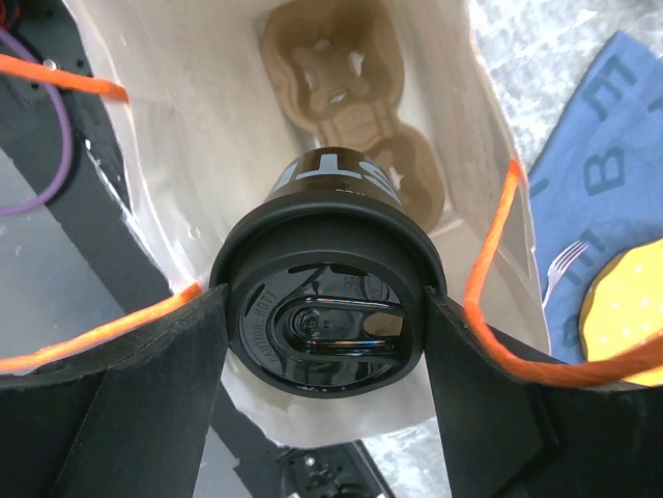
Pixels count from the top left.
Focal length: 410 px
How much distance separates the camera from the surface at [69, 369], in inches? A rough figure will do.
3 inches
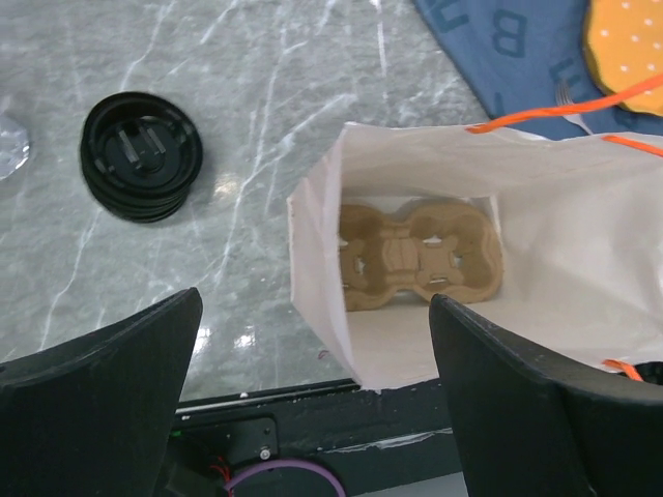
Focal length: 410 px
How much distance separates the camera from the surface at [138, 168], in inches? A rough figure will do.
13 inches
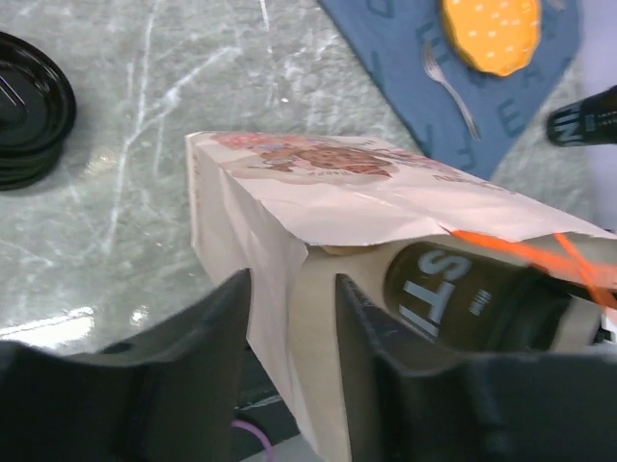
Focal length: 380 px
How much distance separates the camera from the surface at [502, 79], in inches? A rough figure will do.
23 inches
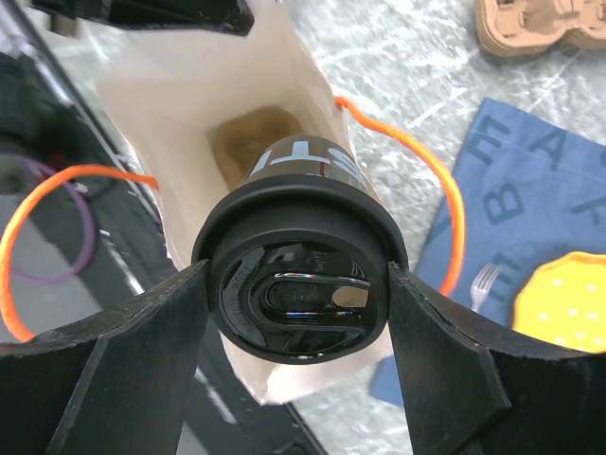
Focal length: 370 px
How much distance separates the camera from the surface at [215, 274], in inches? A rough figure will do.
5 inches
